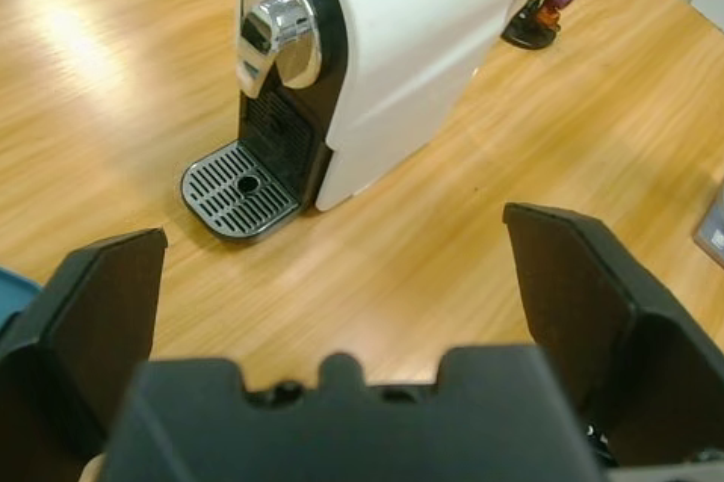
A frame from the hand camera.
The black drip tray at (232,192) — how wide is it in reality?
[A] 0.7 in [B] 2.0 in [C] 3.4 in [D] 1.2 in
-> C
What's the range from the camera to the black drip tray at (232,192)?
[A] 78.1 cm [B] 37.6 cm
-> B
